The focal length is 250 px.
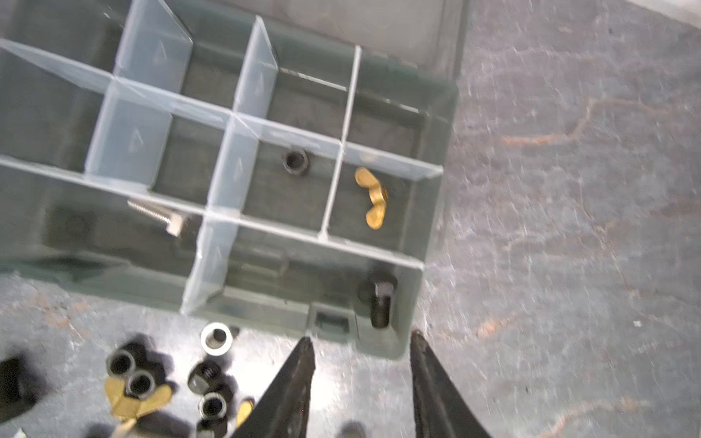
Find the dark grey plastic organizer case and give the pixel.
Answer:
[426,220]

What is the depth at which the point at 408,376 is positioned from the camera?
0.221 meters

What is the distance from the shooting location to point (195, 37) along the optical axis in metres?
0.202

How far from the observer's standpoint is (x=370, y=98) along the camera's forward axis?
22.1 centimetres

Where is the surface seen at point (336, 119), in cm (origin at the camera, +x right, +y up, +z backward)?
(-1.6, 7.8, -21.8)

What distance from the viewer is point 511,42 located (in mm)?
245

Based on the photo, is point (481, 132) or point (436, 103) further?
point (481, 132)

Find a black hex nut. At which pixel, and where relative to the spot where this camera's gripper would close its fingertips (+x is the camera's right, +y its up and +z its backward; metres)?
(295, 161), offset (-0.055, 0.092, -0.115)

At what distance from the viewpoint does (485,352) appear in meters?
0.229

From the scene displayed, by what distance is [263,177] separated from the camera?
8.25 inches

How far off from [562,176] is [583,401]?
0.204 meters

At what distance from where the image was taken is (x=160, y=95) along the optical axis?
0.162 meters

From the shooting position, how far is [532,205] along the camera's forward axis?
24.0 cm

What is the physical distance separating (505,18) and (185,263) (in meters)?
0.367

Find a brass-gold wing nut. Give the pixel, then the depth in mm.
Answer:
(378,196), 202 mm

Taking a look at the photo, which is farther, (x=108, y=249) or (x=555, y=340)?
(x=555, y=340)

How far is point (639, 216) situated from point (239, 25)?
404 mm

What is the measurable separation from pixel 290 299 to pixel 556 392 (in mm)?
265

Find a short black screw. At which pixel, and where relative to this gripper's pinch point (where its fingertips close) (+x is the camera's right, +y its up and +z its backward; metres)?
(381, 303), offset (0.017, -0.016, -0.104)

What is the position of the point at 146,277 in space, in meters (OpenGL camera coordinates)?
(-0.166, -0.047, -0.198)
